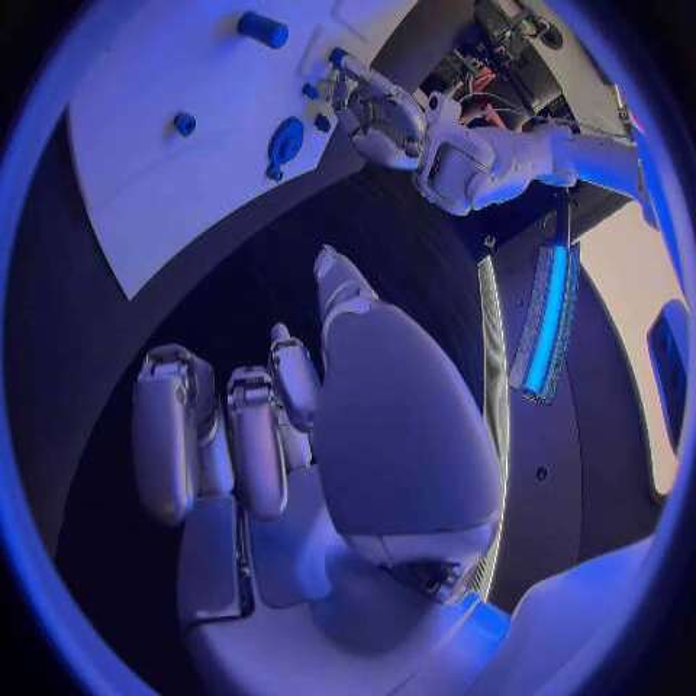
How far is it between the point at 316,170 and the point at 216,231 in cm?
26.8

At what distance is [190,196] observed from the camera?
0.468 feet

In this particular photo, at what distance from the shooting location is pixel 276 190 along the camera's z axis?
30.8cm

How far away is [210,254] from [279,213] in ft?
0.603

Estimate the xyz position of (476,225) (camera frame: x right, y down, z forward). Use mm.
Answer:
(1838, -1350, 2123)

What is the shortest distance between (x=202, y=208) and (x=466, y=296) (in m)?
2.073

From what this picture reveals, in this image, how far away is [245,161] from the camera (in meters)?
0.179

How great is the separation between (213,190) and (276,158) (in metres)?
0.094

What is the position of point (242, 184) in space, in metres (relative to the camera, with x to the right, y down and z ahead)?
(-0.133, -0.175, 0.208)

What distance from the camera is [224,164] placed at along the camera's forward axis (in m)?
0.154

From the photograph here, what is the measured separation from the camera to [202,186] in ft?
0.486

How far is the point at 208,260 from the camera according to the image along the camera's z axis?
0.260m

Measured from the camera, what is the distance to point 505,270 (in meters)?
1.835

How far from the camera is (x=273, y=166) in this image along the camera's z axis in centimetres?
22.3

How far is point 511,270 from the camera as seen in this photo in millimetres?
1751

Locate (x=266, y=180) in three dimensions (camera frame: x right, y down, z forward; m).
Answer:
(-0.117, -0.205, 0.245)
